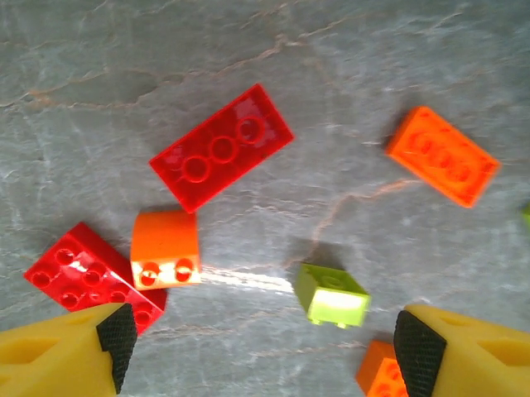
To come in line with the gripper, should the orange brick @ (427, 145) be moved right or left in this photo?
left
For reaching the green brick @ (330, 295), does the orange brick @ (427, 145) go up or down in the picture?
down
Determine if the orange brick @ (427, 145) sits right or left of the green brick @ (330, 295) in the picture.
right
